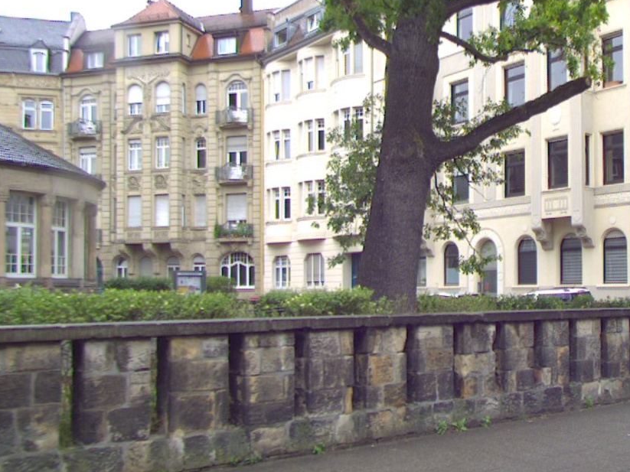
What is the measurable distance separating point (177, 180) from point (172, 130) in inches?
125

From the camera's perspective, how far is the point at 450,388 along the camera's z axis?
23.4 feet

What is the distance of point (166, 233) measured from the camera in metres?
51.7

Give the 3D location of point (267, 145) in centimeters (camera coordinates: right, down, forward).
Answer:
(-283, -546, 4923)

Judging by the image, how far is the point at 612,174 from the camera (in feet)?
93.6

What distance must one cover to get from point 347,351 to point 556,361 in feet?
9.43

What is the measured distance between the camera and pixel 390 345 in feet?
22.3

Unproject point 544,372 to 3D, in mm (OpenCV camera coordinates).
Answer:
(2492, 1423, 7969)

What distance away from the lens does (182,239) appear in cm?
5195

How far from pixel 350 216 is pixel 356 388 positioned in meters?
8.55

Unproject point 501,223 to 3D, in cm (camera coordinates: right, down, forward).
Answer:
(815, -54, 3245)

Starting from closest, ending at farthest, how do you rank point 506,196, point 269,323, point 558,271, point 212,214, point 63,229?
1. point 269,323
2. point 63,229
3. point 558,271
4. point 506,196
5. point 212,214

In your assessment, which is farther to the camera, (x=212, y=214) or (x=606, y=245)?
(x=212, y=214)

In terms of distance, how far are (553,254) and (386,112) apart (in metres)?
19.0

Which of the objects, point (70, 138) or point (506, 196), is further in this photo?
point (70, 138)

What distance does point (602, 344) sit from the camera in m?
8.47

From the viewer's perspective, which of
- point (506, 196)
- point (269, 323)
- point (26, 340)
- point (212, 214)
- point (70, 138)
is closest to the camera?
point (26, 340)

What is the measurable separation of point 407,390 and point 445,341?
581 mm

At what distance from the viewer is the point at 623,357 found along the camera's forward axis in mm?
8702

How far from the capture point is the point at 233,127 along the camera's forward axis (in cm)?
5152

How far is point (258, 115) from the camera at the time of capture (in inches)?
1999

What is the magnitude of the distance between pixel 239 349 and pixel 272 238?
4181cm
